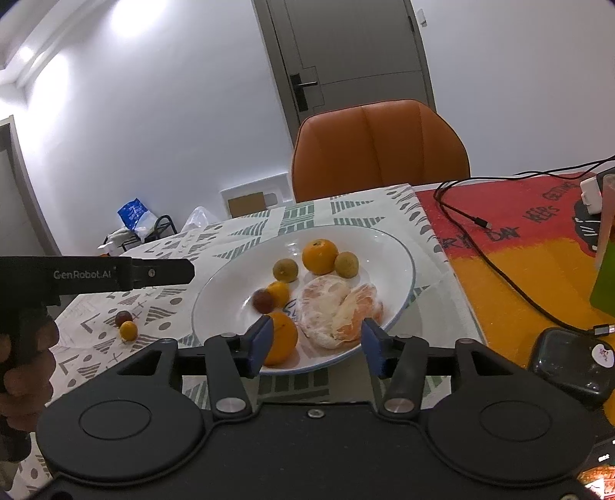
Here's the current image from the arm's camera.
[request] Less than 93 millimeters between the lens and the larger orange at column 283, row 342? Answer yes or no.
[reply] No
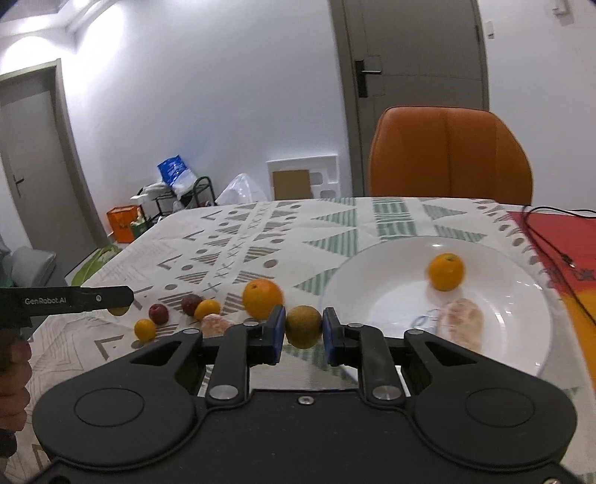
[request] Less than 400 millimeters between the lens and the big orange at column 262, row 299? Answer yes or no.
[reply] Yes
